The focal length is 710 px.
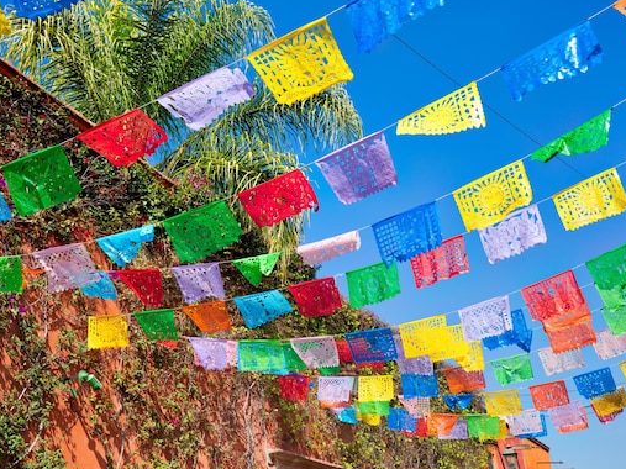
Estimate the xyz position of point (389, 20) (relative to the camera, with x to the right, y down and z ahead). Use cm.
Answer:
(39, -109, 364)

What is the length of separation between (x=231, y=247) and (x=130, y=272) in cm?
293

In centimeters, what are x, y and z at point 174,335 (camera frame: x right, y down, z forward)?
(-113, 82, 584)

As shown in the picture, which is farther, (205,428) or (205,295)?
(205,428)

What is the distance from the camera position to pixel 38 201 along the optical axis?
14.1 feet

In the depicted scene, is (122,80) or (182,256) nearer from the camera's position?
(182,256)

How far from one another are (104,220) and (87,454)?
214 centimetres

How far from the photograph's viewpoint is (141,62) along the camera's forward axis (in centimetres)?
911

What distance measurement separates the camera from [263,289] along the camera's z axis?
8.63m

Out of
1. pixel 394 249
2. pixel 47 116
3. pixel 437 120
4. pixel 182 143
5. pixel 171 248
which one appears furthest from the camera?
pixel 182 143

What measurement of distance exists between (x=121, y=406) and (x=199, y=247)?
203cm

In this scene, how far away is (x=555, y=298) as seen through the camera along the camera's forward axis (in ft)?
20.9

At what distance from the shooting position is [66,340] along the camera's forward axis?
5.80 metres

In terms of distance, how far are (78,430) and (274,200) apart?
2.54m

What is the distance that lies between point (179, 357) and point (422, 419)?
3.99 meters

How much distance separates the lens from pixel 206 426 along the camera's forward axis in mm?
7253

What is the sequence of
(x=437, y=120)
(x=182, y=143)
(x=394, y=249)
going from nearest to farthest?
(x=437, y=120)
(x=394, y=249)
(x=182, y=143)

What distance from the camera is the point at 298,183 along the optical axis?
4.93 metres

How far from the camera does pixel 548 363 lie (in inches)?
320

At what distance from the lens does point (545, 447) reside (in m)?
20.9

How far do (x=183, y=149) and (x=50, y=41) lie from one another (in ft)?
6.68

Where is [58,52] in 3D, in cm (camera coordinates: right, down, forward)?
(-306, -219, 861)
